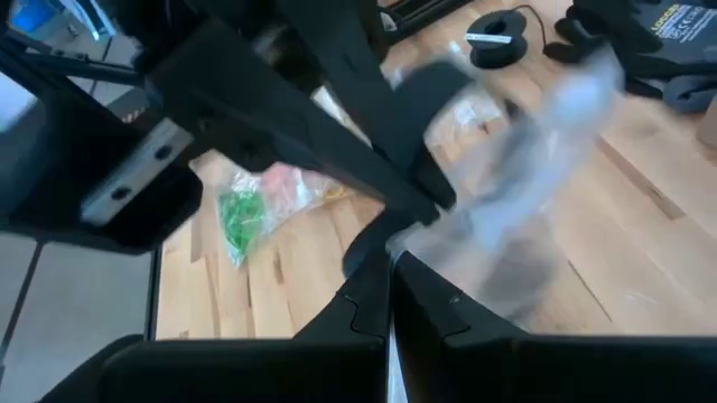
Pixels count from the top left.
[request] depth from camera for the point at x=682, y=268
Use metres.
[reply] I'd estimate 0.266 metres.
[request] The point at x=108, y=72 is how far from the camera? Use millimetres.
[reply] Roughly 474 millimetres from the viewpoint.
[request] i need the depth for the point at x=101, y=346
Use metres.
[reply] Depth: 1.620 metres.
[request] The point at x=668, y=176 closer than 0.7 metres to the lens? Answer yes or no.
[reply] Yes
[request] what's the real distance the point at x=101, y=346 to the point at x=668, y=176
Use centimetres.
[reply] About 204.0 centimetres apart.
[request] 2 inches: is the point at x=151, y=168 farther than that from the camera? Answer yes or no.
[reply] Yes
